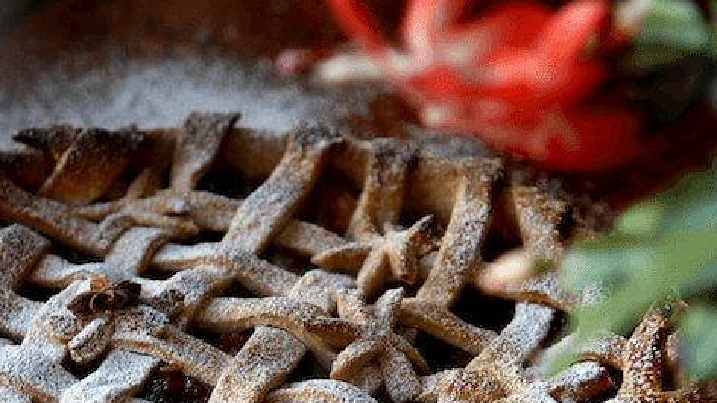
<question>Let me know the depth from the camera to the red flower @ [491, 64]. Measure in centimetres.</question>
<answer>50.5 cm.</answer>
